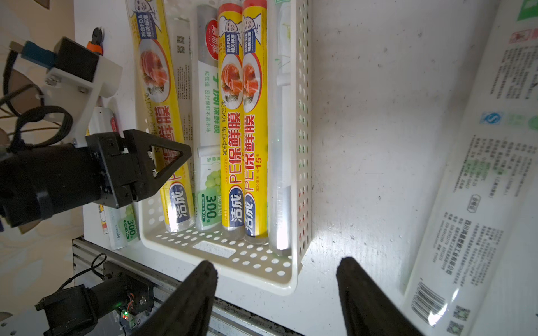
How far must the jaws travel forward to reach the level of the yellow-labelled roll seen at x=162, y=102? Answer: Roughly 19 cm
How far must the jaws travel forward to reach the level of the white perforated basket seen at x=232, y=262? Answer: Roughly 9 cm
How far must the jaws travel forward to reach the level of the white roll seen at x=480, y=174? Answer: Roughly 7 cm
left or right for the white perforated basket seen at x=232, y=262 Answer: Left
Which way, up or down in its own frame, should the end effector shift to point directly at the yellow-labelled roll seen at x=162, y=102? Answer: Up
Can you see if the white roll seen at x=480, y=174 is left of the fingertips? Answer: No
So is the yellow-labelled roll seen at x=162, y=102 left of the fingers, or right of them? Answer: Left
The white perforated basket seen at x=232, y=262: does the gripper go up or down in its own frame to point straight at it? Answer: Down
